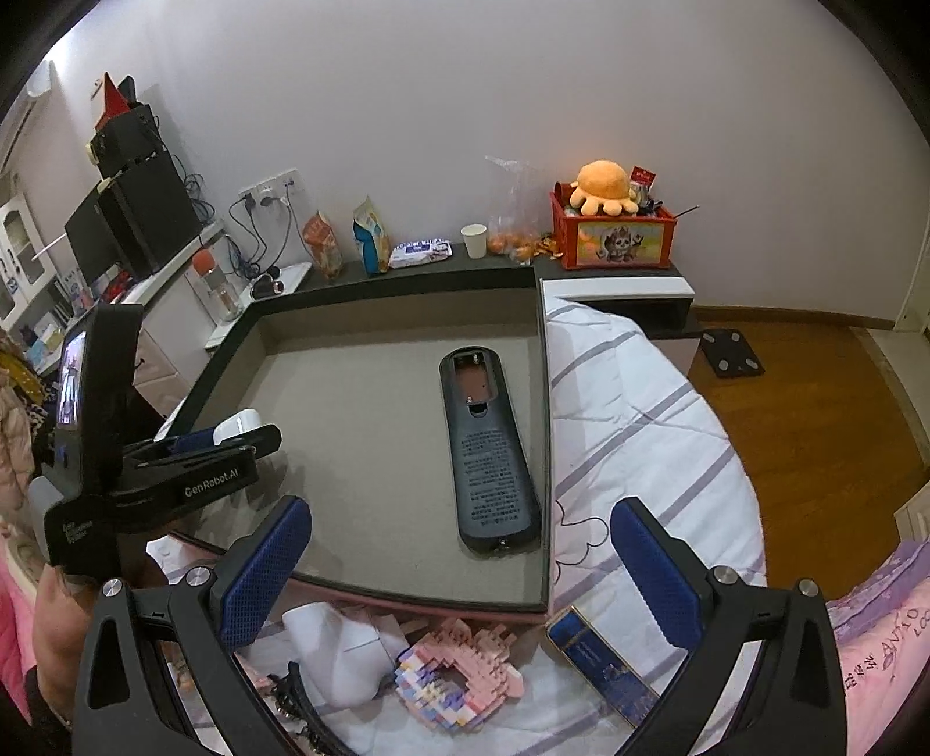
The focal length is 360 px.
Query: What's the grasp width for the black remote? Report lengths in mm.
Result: Approximately 44 millimeters
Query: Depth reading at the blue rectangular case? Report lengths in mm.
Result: Approximately 124 millimeters
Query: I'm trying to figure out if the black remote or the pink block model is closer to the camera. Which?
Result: The pink block model
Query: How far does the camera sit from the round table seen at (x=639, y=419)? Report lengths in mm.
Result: Approximately 220 millimeters
